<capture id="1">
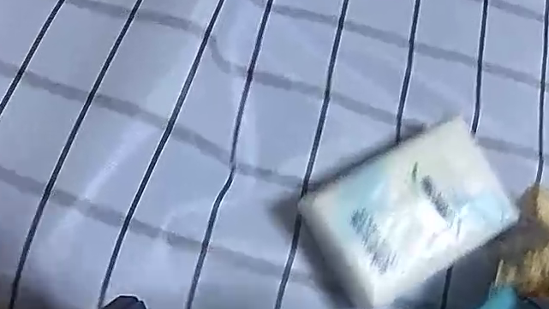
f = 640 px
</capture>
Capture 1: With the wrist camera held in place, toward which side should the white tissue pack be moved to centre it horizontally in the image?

left

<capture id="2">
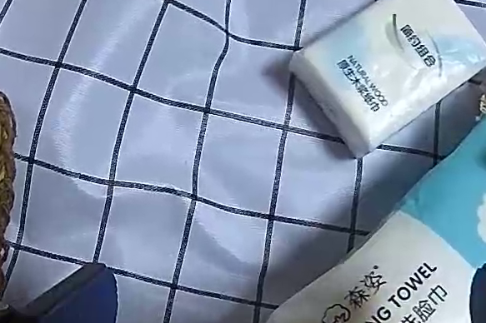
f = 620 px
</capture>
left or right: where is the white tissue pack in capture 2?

right

